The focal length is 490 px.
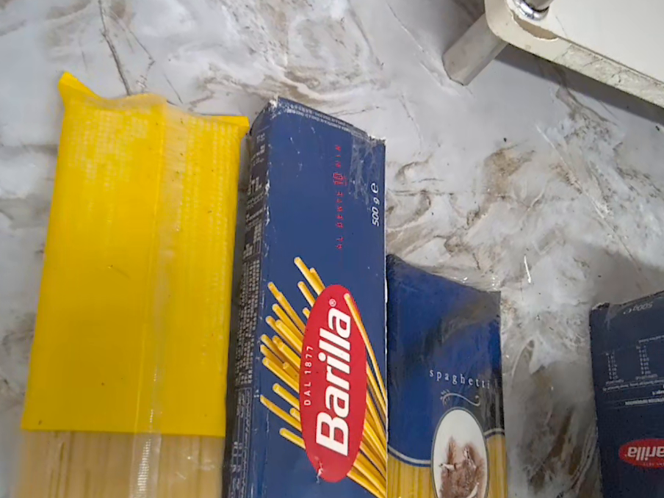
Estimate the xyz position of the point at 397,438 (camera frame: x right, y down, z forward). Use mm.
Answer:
(31, 90, 242)

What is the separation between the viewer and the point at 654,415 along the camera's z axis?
0.308m

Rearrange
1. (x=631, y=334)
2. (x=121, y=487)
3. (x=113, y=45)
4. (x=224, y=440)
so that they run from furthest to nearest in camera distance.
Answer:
(x=631, y=334), (x=113, y=45), (x=224, y=440), (x=121, y=487)

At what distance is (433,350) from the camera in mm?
266

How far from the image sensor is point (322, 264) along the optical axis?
9.35 inches

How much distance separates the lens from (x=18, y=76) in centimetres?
23.5

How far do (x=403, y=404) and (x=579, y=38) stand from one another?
0.805ft

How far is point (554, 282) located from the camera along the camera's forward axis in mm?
365

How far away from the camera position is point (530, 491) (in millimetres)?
298

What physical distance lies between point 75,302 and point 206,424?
0.071 meters

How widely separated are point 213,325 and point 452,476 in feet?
0.461

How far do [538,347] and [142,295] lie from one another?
260 mm

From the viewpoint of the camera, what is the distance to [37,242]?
0.214m

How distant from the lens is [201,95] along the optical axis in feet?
0.920

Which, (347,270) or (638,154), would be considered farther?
(638,154)

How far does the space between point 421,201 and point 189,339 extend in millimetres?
184

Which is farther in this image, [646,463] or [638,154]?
[638,154]

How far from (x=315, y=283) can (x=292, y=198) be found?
0.135 ft

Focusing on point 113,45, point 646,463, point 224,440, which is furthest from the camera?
point 646,463

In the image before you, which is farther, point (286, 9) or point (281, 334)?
point (286, 9)

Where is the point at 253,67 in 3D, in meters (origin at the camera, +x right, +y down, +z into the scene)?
(-0.048, -0.099, 0.303)

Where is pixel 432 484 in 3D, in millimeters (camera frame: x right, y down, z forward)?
(49, 110, 240)

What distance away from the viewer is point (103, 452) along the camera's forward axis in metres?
0.176
